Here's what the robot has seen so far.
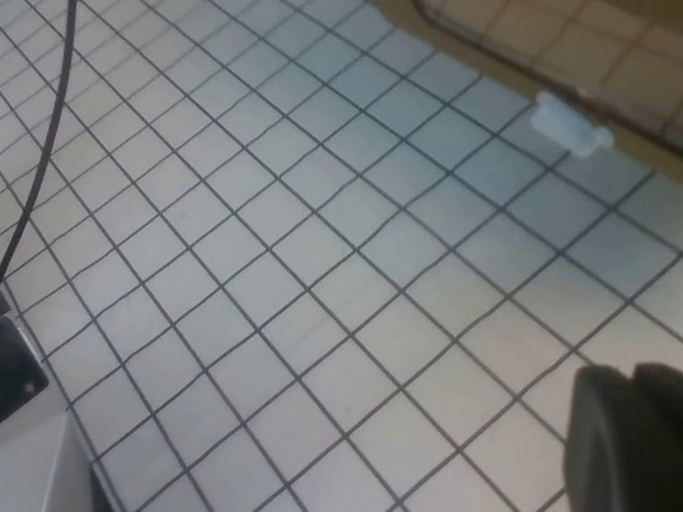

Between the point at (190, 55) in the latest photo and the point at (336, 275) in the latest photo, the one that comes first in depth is the point at (336, 275) in the latest photo.
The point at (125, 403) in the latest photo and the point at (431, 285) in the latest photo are 200 millimetres apart.
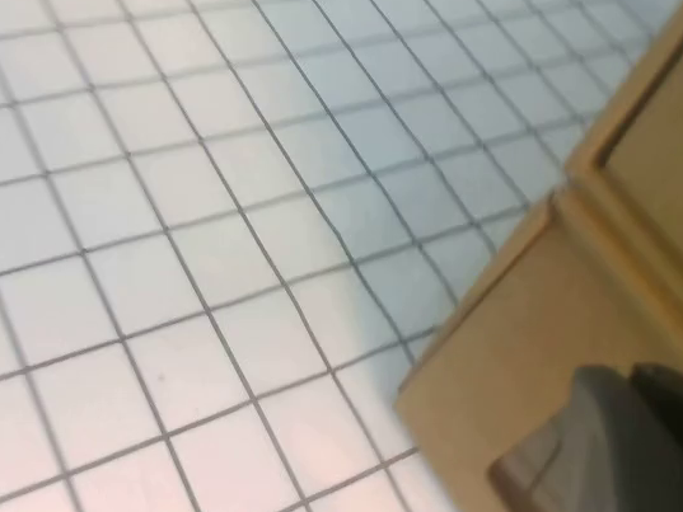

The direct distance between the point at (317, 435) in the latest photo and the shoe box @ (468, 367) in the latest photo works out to 93 millimetres.
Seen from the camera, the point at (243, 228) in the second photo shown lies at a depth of 414 millimetres.
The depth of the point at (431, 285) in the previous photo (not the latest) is 457 millimetres.
